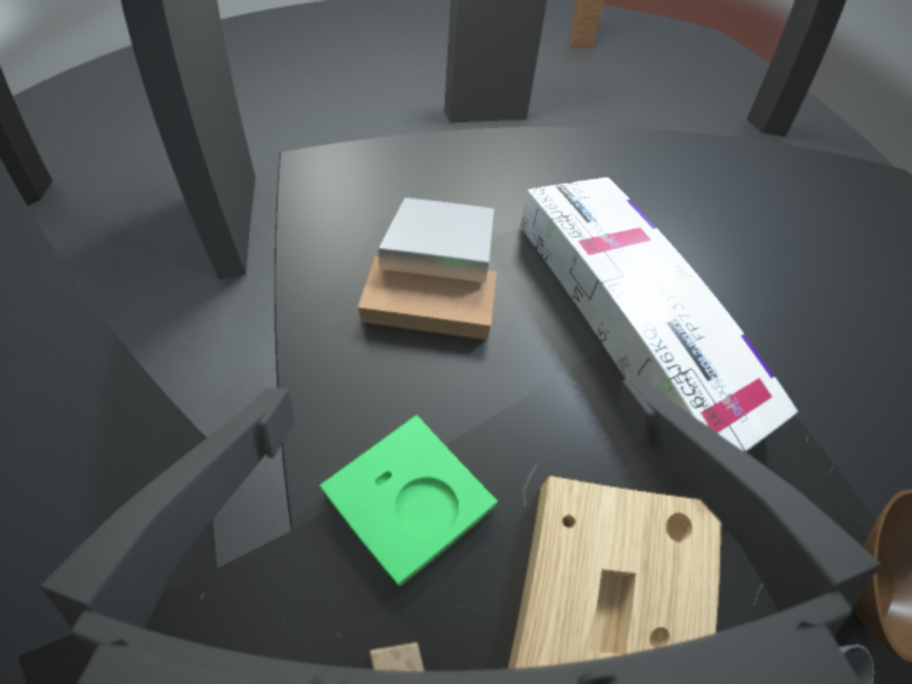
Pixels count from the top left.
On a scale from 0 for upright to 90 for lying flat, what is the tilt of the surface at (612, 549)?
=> 90°
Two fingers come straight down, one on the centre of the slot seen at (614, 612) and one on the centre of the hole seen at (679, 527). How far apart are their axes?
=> 0.06 m
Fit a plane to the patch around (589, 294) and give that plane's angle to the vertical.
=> 0°
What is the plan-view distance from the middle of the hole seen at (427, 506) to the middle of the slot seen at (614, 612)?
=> 0.11 m
